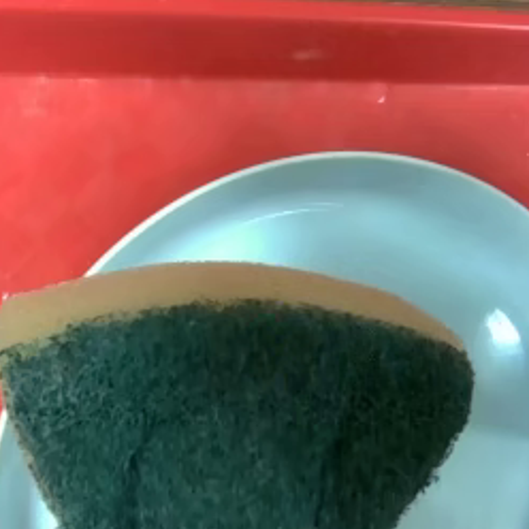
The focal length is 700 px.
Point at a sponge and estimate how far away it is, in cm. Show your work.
Location: (231, 438)
Opposite edges: (58, 522), (472, 379)
Span in the image = √((472 - 58)² + (522 - 379)²) = 438 px
True span ≈ 5.2 cm
Distance = focal length · true span / span in the image = 700 · 5.2 / 438 = 8.3 cm
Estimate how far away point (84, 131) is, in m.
0.169
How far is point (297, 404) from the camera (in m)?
0.078
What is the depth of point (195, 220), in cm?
17.3
